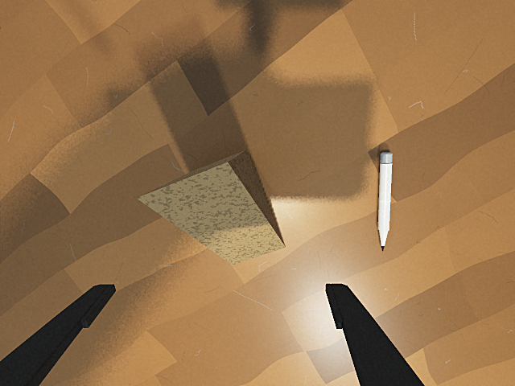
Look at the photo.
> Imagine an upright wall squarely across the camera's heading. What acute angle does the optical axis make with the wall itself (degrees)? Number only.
14
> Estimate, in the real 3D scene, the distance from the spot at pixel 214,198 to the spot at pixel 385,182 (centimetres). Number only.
15
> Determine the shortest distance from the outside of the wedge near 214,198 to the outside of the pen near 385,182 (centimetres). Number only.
8
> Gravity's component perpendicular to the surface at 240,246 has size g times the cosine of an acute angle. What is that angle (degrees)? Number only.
45
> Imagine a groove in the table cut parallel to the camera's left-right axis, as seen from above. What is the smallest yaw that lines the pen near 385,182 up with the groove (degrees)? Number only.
86
